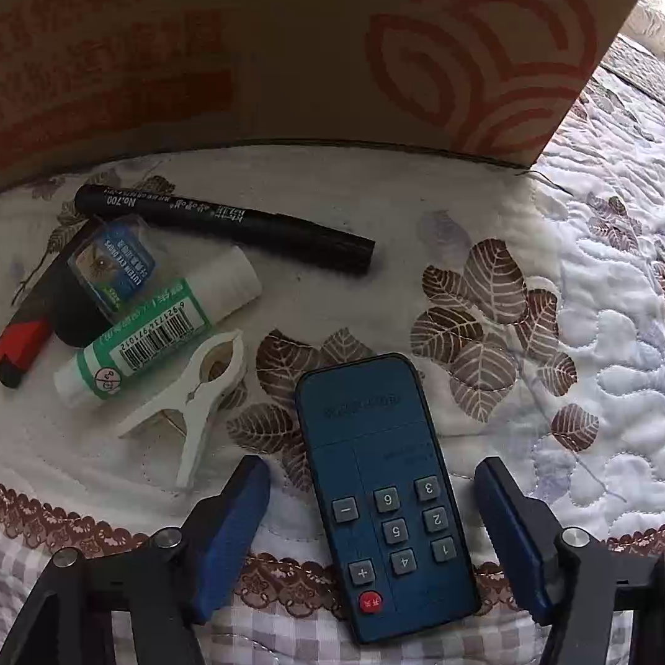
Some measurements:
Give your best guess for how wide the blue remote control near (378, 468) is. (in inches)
1.5

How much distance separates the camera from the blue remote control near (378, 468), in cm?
10.8

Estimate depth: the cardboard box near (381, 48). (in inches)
4.0

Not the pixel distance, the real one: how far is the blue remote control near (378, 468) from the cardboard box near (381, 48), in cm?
14.3

